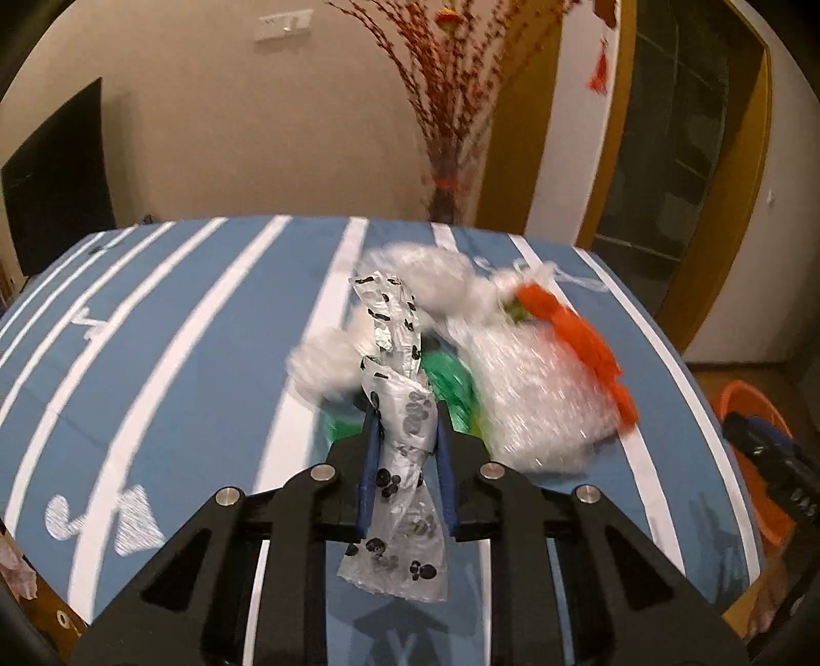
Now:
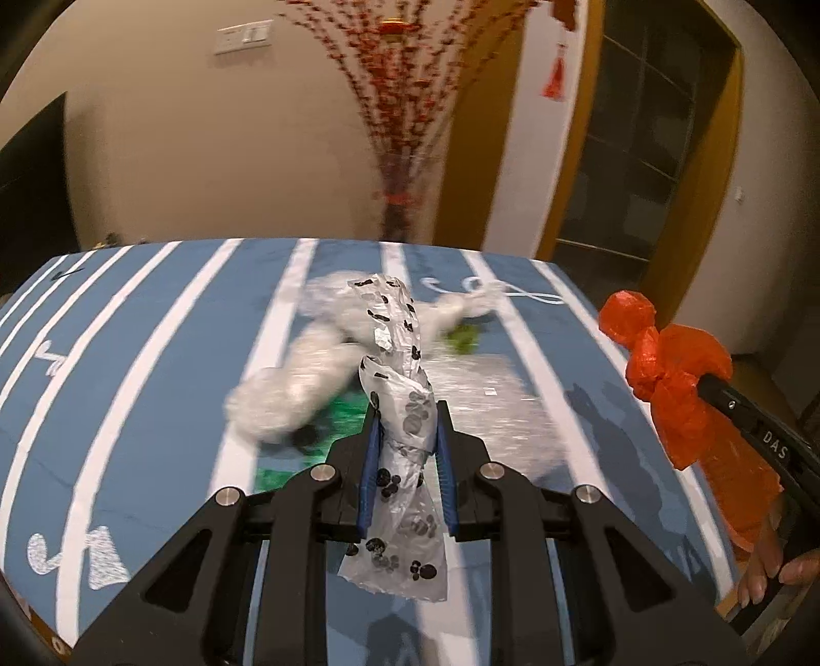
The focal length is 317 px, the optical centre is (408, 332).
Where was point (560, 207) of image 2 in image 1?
[599, 201]
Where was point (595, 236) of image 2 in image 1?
[631, 233]
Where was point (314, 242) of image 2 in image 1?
[364, 221]
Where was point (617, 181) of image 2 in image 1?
[653, 178]
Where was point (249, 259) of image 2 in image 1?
[301, 234]
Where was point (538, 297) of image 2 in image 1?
[583, 283]
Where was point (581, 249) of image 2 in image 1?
[618, 245]
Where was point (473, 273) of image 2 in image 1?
[522, 255]
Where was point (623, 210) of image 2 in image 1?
[659, 208]
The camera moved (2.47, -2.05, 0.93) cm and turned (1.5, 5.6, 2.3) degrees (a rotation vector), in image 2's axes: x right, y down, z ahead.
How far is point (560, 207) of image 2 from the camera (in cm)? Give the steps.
Same point in image 1: (599, 201)
Lens distortion: too large to triangulate
Depth ~ 86.9 cm
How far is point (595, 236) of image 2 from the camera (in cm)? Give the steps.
Same point in image 1: (631, 233)
Lens distortion: too large to triangulate
Depth ~ 127.8 cm
